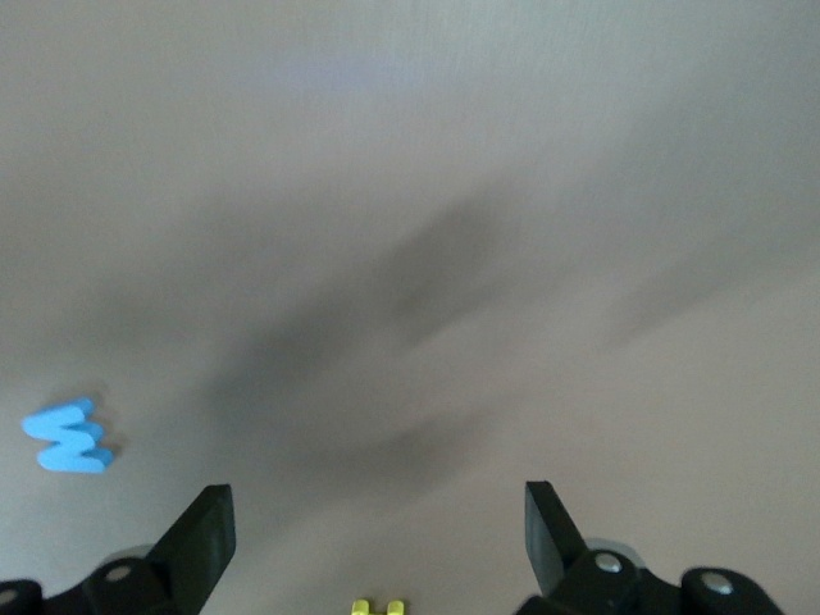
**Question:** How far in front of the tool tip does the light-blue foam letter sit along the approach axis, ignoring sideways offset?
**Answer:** The remaining forward travel before the fingers are even with the light-blue foam letter is 6.9 centimetres.

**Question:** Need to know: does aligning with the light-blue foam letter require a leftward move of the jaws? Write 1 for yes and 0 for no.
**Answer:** 1

